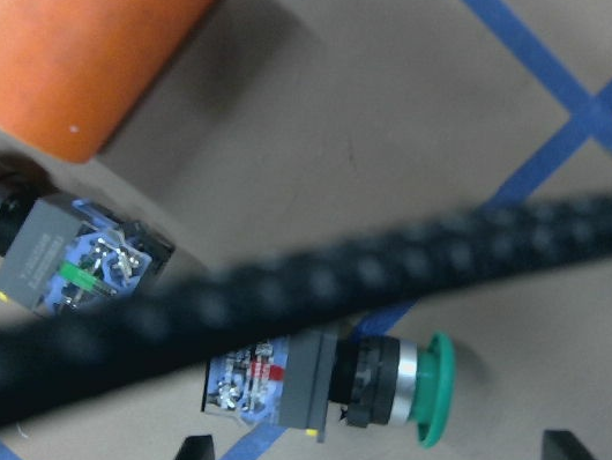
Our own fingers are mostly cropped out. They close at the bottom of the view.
From the wrist camera view, how far is the orange cylinder from the fingertips? 14.2 centimeters
